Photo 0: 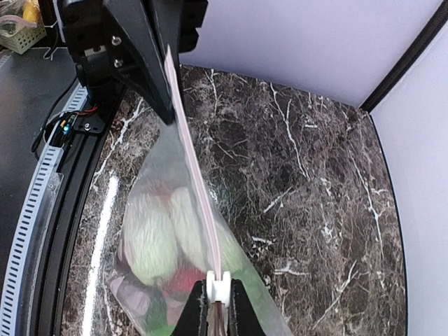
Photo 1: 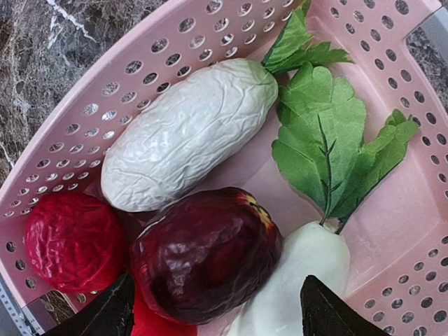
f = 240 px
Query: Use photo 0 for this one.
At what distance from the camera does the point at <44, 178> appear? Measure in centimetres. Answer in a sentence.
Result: The photo places the point at <44, 178> at a depth of 37.1 centimeters.
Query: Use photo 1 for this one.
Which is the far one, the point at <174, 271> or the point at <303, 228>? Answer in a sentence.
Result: Ranking the point at <174, 271> and the point at <303, 228> by depth, the farther comes out as the point at <303, 228>.
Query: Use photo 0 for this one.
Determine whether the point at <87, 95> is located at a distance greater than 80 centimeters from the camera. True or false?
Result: false
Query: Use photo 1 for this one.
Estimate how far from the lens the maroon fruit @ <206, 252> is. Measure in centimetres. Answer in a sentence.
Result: Seen from the camera, the maroon fruit @ <206, 252> lies at a depth of 10.1 centimeters.
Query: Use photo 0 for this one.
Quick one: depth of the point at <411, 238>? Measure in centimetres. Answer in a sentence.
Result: From where the picture was taken, the point at <411, 238> is about 45.2 centimeters away.
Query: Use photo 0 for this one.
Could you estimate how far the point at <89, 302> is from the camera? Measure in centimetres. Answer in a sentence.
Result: The point at <89, 302> sits 29.9 centimeters from the camera.
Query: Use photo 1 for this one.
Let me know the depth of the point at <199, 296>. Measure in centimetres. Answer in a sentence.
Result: The range from the camera to the point at <199, 296> is 9.9 centimeters.
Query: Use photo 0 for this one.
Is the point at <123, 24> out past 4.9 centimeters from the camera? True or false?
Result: true
